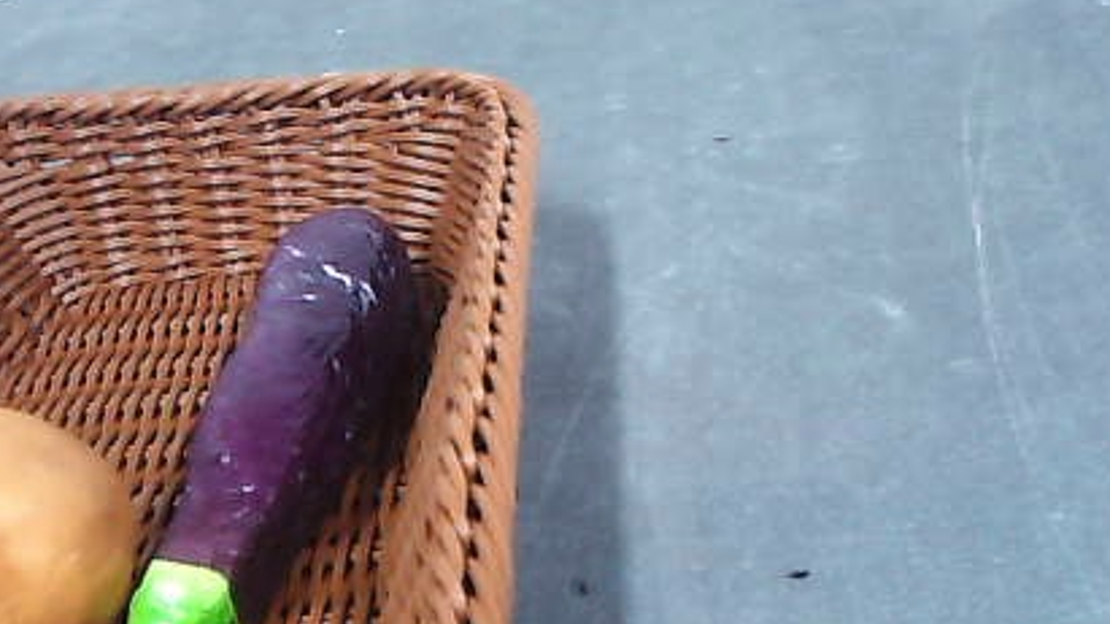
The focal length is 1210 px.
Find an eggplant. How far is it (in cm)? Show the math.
Pixel: (320, 368)
Endpoints: (206, 406), (349, 469)
Apparent span = sqrt((349 - 206)^2 + (469 - 406)^2) = 156 px
Real span: about 3.6 cm
Depth = focal length * real span / apparent span = 1210 * 3.6 / 156 = 27.9 cm
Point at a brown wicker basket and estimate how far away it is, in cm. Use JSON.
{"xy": [49, 255], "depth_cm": 38.8}
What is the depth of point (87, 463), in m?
0.25
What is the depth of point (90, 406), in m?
0.35
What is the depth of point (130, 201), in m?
0.39
